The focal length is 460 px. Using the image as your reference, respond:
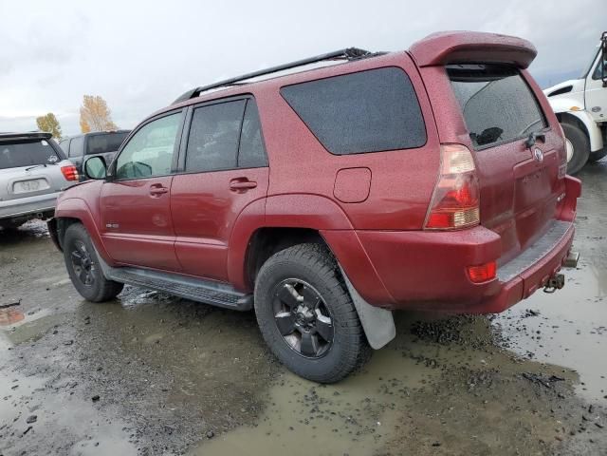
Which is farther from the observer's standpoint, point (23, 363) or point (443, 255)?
point (23, 363)

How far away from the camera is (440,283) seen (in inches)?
89.7

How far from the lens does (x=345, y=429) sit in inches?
96.9

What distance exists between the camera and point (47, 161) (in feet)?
25.6

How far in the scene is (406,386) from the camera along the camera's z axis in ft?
9.16

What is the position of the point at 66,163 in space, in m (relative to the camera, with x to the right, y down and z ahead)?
(-4.04, -1.09, 7.89)

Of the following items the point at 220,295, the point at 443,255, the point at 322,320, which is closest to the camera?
the point at 443,255

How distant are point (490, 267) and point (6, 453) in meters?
2.76

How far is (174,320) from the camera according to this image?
13.3 ft

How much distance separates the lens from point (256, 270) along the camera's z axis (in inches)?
123

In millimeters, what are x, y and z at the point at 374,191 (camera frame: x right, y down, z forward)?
(359, -186, 2352)

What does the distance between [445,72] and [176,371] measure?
254cm

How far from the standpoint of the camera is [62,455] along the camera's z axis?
8.12 feet

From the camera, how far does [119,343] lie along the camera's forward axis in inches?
147

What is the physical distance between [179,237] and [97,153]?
975 centimetres

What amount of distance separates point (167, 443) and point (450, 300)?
1.68 metres

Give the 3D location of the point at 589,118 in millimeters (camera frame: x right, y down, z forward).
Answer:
(5056, -1937, 8172)

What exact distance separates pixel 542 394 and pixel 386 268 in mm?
1165

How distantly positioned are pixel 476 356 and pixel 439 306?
86 centimetres

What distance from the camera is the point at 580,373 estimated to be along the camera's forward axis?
8.94 feet

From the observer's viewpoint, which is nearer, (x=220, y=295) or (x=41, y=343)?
(x=220, y=295)

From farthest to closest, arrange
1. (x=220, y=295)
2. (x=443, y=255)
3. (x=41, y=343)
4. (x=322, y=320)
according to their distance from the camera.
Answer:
(x=41, y=343)
(x=220, y=295)
(x=322, y=320)
(x=443, y=255)

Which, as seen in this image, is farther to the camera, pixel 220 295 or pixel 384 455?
pixel 220 295
